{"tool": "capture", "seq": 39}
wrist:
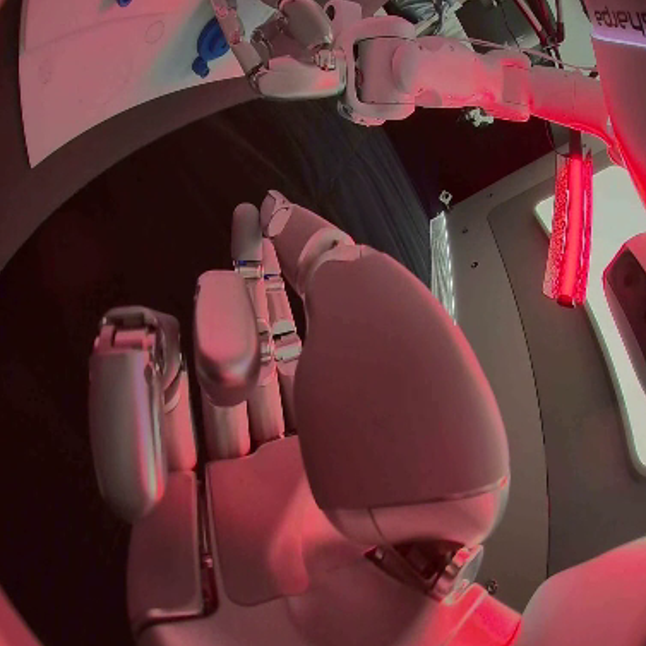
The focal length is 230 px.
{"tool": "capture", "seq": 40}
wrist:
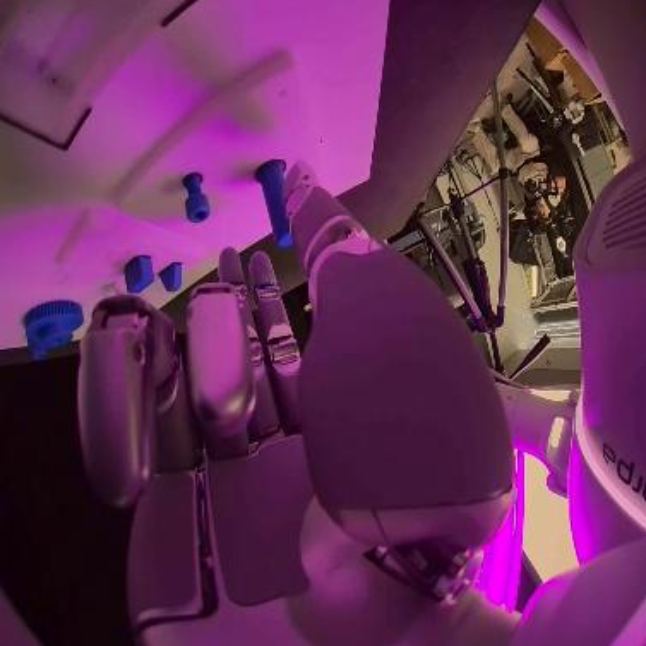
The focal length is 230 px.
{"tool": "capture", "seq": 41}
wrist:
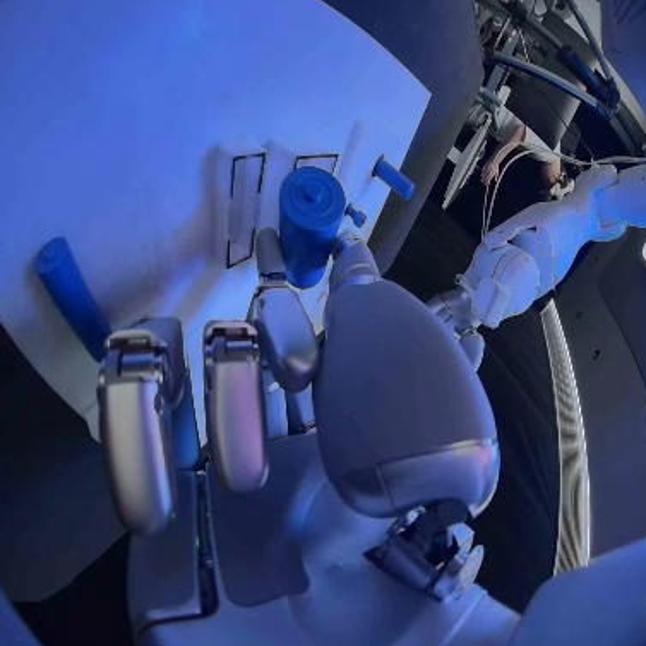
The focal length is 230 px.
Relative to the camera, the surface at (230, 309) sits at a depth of 0.17 m.
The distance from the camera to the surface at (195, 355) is 0.17 m.
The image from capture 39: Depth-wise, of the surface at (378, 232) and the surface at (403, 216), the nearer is the surface at (378, 232).
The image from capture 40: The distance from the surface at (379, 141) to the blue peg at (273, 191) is 0.11 m.
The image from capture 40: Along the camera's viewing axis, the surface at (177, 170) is 0.09 m out.
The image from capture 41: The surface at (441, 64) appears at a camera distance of 0.19 m.
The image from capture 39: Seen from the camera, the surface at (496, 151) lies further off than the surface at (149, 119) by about 1.64 m.
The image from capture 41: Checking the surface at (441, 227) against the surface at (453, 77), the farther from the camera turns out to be the surface at (441, 227).
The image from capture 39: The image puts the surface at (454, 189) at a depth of 2.24 m.
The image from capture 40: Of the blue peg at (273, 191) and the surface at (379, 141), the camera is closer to the blue peg at (273, 191).
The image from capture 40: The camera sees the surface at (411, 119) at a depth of 0.16 m.
